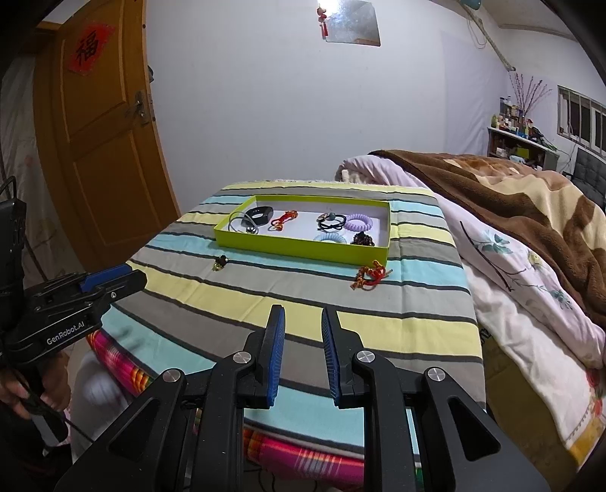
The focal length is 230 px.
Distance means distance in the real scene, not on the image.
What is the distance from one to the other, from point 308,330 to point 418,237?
0.238 metres

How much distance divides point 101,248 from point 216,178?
95.7 centimetres

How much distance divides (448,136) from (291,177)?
54.81 inches

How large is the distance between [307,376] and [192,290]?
0.661 ft

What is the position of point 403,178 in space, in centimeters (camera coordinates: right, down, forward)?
(31.4, -23.2, 63.9)

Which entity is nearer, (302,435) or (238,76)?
(302,435)

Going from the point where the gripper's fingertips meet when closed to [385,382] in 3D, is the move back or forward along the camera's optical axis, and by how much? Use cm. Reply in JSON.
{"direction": "back", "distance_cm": 6.6}

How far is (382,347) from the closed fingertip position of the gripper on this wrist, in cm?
12.4

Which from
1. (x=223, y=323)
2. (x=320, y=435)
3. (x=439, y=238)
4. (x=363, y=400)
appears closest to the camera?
(x=363, y=400)

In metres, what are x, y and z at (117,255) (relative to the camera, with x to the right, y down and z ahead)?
(-1.234, 0.010, 1.210)

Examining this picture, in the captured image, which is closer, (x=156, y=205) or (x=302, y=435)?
(x=302, y=435)

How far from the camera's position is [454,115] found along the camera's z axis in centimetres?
138.4

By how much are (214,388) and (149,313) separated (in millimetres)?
276

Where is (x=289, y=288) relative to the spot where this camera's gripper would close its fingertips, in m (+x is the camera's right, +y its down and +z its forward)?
(-0.015, 0.007, 0.162)

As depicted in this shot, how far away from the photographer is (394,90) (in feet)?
4.059

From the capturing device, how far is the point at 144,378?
0.186m

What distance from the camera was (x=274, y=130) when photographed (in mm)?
1299

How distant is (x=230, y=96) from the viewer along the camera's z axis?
1.120m

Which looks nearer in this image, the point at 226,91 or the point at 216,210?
the point at 216,210

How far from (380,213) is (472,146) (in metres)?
2.097

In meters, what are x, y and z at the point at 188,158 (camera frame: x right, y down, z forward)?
(-0.722, -0.613, 1.278)

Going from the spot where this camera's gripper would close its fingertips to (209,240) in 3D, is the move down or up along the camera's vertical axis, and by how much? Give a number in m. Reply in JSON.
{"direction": "up", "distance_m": 0.062}

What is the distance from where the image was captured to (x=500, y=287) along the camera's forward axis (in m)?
0.357

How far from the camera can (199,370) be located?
0.199 m

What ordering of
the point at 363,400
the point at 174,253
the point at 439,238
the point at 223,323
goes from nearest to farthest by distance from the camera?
the point at 363,400
the point at 223,323
the point at 439,238
the point at 174,253

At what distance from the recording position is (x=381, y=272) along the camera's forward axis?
28.4 centimetres

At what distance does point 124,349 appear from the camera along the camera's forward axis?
212 millimetres
